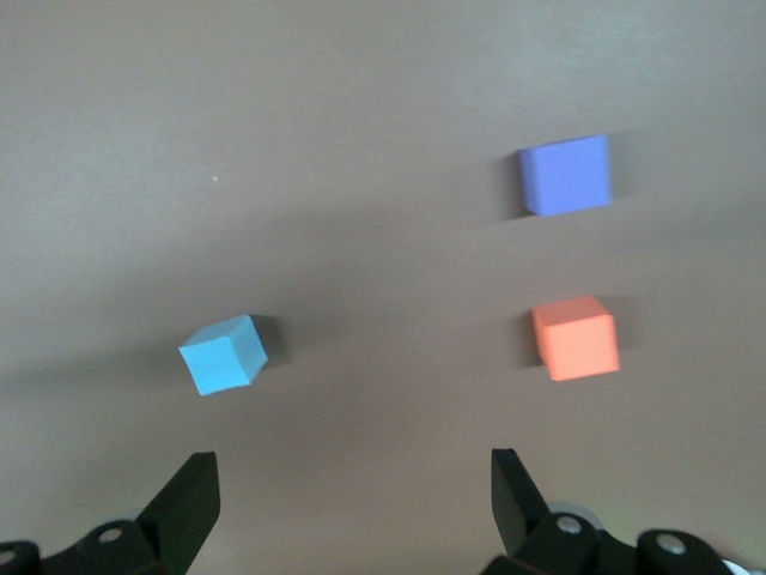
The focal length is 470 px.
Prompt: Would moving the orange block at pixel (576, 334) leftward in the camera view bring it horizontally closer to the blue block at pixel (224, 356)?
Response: Yes.

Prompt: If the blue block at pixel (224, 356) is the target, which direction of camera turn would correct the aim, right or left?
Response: Left.

